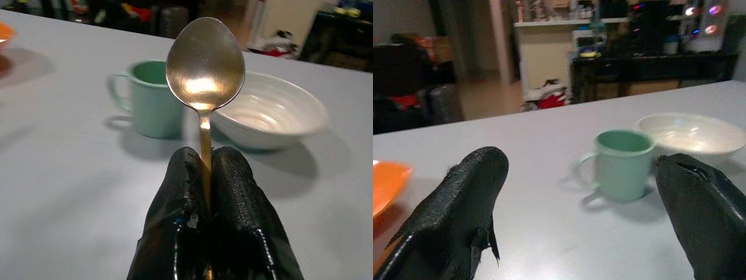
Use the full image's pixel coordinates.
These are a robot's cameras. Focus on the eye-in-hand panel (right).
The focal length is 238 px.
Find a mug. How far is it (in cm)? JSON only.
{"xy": [622, 164], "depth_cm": 31.6}
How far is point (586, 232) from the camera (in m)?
0.294
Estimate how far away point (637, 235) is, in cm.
28.8
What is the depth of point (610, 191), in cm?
34.0
